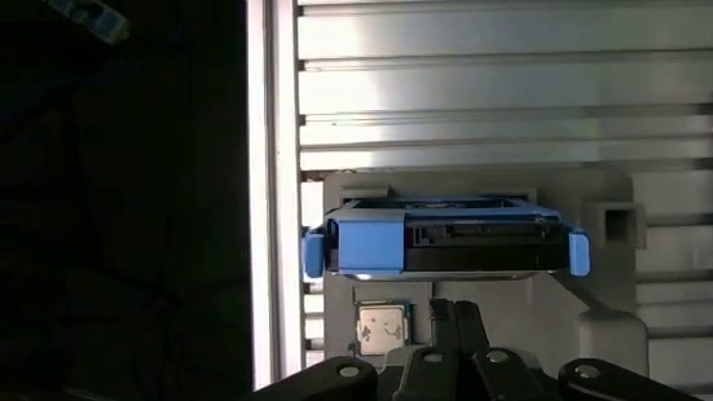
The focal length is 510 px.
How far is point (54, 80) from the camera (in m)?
1.196
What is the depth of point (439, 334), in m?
0.131
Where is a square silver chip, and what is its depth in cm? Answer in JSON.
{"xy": [383, 326], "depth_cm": 34.2}
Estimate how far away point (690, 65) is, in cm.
37.0
